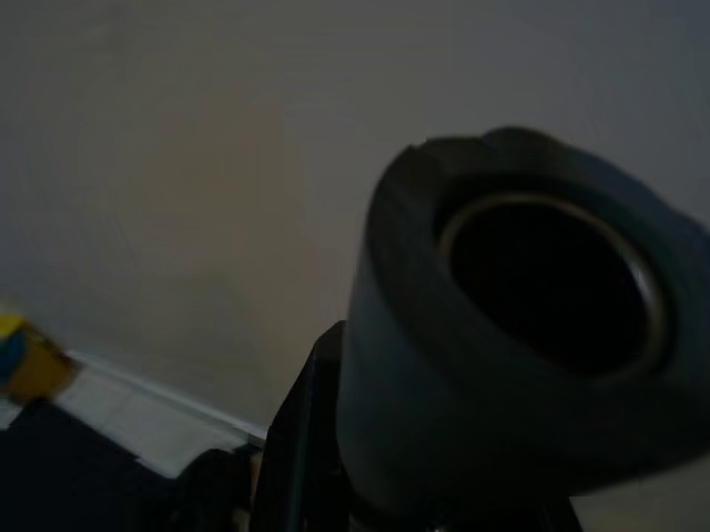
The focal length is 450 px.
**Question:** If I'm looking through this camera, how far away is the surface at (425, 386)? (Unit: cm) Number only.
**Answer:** 5.8

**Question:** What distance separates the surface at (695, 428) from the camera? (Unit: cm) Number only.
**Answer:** 5.4

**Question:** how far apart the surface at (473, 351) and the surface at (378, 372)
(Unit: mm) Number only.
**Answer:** 13

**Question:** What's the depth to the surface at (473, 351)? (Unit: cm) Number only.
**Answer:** 5.7

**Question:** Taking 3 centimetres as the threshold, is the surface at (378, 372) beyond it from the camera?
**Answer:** Yes.

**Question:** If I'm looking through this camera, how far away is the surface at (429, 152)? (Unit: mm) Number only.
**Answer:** 70

